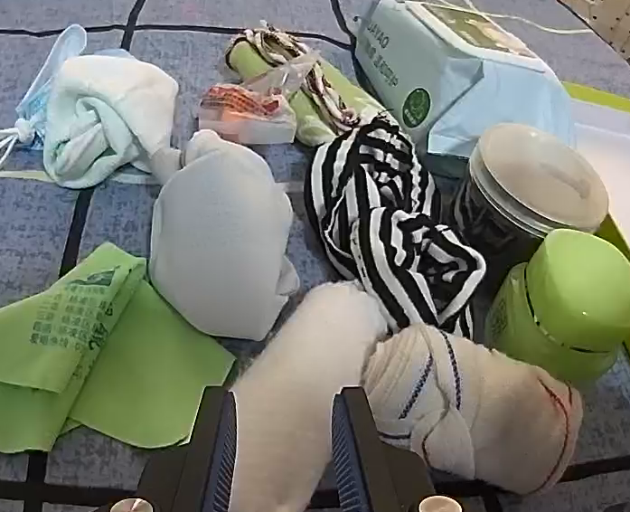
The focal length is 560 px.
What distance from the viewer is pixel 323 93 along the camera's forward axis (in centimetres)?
28.1

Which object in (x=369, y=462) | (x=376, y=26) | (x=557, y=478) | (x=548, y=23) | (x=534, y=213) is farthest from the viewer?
(x=548, y=23)

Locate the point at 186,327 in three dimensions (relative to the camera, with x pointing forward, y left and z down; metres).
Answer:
(0.207, 0.049, 0.027)

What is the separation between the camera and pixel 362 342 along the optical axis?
199 millimetres

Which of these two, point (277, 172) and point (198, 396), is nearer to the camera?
point (198, 396)

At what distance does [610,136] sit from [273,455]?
0.389 m

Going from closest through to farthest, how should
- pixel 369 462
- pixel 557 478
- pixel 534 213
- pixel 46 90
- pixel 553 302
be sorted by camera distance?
pixel 369 462 < pixel 557 478 < pixel 553 302 < pixel 534 213 < pixel 46 90

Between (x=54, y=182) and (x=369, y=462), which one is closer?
(x=369, y=462)

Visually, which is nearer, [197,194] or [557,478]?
[557,478]

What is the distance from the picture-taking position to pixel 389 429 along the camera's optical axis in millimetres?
181

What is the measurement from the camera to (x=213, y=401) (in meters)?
0.112

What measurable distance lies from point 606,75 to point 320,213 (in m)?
0.413

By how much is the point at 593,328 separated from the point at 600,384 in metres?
0.069

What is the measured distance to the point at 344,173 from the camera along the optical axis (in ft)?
0.814

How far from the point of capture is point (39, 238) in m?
0.228

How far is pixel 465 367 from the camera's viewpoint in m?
0.177

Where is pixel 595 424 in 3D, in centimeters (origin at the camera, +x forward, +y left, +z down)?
(22.1, -12.8, 7.5)

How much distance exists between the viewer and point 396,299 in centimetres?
21.0

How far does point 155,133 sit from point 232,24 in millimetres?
178

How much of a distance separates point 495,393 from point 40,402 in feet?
0.503

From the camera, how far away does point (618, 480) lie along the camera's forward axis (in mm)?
204

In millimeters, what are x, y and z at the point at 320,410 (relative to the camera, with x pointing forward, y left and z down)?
(179, -2, 51)
